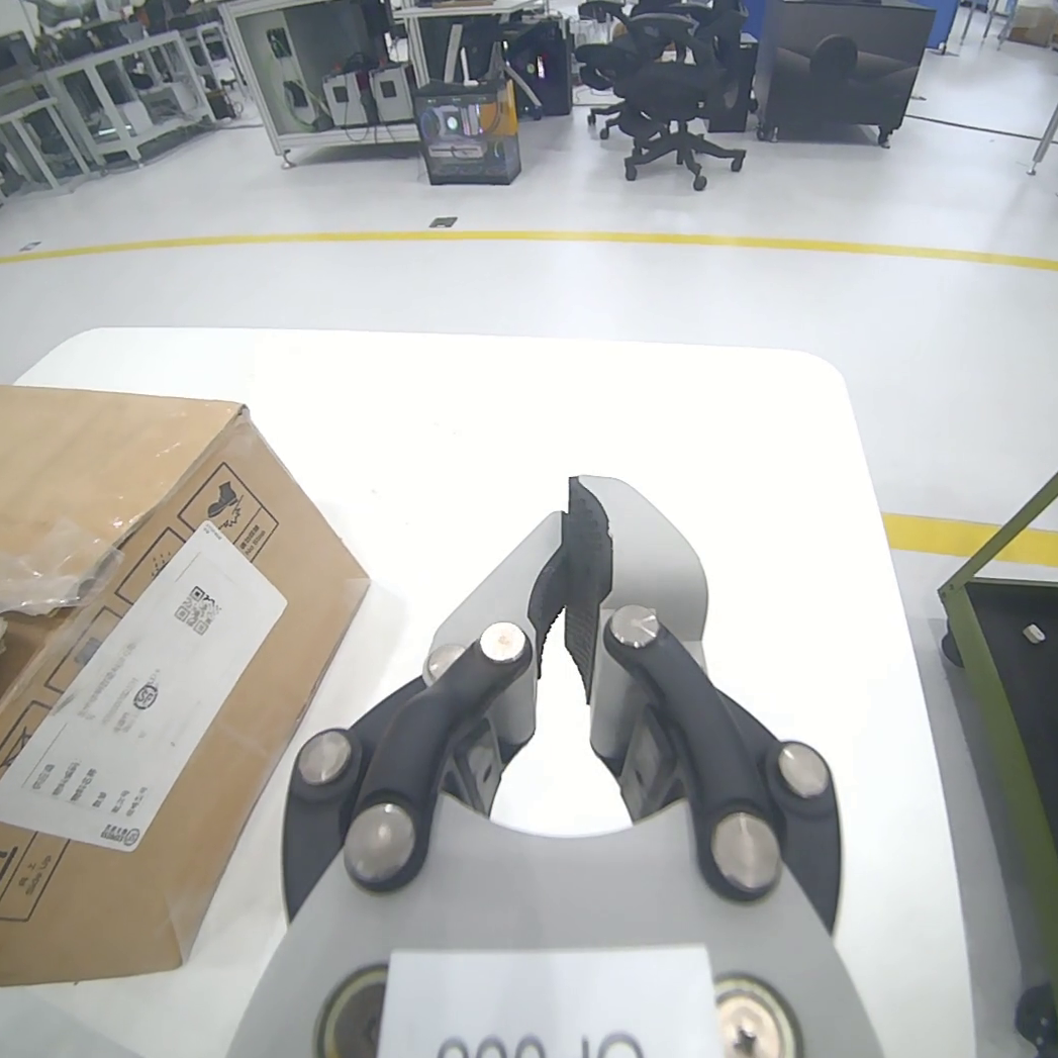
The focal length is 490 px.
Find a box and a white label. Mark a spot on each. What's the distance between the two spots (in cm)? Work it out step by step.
Box: pixel (100, 505), depth ≈ 20.1 cm
White label: pixel (100, 765), depth ≈ 18.3 cm
Gap in the image plane ≈ 10.5 cm
Depth gap = 20.1 - 18.3 = 1.8 cm
Straight-line distance = √(gap in the image plane² + depth gap²) = √(10.5² + 1.8²) = 10.7 cm
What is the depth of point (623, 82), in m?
2.282
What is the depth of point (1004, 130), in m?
2.866
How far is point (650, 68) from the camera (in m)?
2.225
